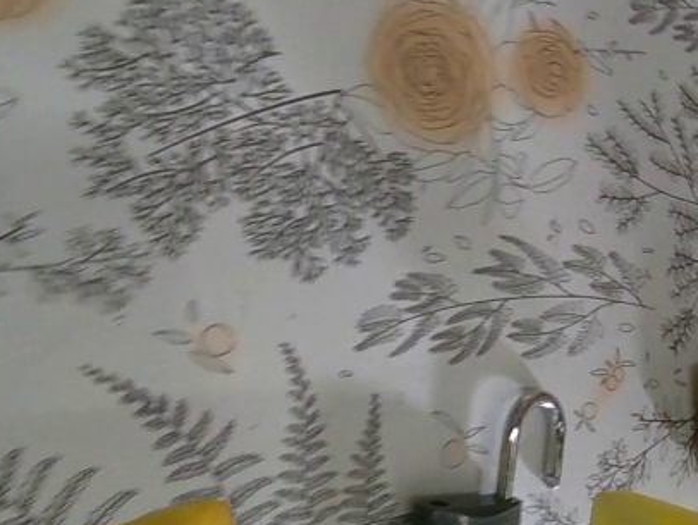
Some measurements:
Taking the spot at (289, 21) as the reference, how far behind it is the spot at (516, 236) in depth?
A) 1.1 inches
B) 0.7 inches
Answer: A)
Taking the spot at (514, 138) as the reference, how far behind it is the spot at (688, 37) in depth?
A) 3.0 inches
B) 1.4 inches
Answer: B)
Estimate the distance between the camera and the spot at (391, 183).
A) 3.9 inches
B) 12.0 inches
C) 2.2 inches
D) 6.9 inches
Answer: D)
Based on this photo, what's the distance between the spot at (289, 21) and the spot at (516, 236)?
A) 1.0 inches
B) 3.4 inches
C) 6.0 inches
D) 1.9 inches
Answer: B)
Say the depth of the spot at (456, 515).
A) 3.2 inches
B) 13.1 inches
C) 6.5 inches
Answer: C)
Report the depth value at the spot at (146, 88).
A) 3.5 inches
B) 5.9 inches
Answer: B)
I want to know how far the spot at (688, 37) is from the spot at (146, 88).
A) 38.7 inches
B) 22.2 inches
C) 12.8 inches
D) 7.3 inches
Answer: D)
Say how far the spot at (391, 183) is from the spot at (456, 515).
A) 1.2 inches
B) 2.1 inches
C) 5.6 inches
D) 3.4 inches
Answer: D)
